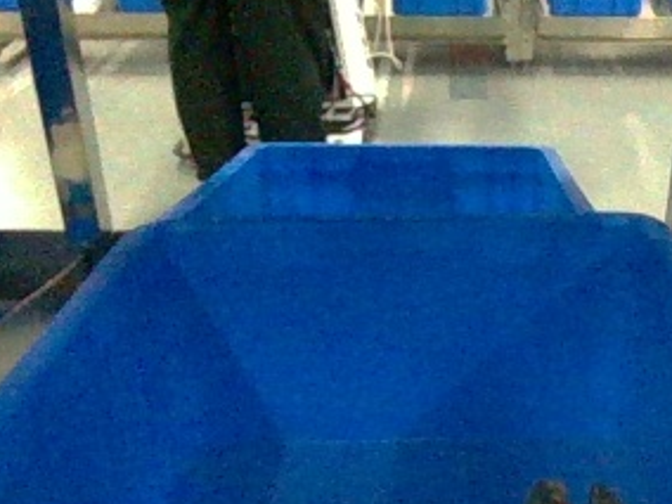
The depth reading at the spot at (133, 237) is five hundred ninety-five millimetres.
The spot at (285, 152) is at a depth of one thousand fifty-one millimetres.
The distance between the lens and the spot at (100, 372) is four hundred ninety-six millimetres.
